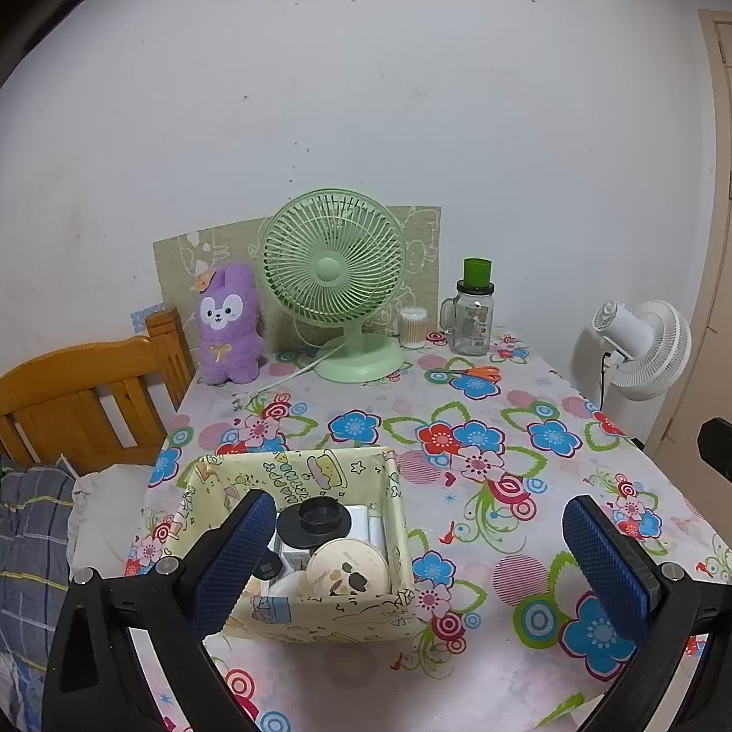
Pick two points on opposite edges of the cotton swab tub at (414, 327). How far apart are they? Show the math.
Real span: about 8.8 cm
Opposite edges: (413, 306), (413, 348)
Span in pixels = 348 - 306 = 42 px
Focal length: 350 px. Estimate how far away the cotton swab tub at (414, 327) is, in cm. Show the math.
Depth = focal length * real span / span in pixels = 350 * 8.8 / 42 = 73.3 cm
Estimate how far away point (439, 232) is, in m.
0.669
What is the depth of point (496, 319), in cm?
82.2
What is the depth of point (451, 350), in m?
0.700
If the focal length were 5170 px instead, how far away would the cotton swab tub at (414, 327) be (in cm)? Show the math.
Depth = focal length * real span / span in pixels = 5170 * 8.8 / 42 = 1083.2 cm
